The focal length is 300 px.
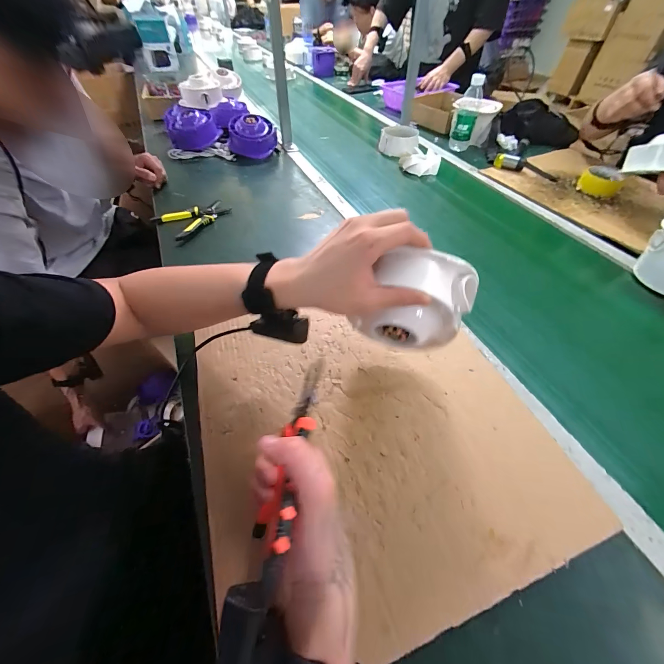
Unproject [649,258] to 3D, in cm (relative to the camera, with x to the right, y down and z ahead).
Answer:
(57.2, -13.3, 53.5)

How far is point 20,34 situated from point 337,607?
0.723 metres

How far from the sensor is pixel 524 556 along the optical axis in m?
0.281

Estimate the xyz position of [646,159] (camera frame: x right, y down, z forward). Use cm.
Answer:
(64.7, -35.5, 61.0)

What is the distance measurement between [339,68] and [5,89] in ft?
5.579

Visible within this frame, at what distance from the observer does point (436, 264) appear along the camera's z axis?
0.976 feet

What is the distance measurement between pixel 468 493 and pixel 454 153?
3.339 ft

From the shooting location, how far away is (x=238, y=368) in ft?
1.371

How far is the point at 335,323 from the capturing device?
0.473 m

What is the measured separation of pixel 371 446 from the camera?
1.150 feet

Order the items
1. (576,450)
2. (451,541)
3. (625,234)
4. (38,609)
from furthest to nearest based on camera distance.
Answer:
(625,234)
(38,609)
(576,450)
(451,541)

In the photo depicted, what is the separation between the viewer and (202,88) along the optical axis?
972 mm

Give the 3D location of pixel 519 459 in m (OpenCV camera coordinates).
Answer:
(0.215, 0.146, 0.339)

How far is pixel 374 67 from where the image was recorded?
1.611 metres

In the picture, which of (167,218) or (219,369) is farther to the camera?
(167,218)

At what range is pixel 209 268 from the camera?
360 mm

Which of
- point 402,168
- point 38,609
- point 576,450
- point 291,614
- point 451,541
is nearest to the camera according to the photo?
point 291,614

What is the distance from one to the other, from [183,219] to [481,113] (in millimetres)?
948

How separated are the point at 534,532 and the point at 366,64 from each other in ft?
6.238

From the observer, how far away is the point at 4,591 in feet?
1.358

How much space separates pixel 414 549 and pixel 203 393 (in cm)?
29.9

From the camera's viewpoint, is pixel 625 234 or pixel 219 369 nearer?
pixel 219 369

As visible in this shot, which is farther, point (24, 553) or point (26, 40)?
point (24, 553)
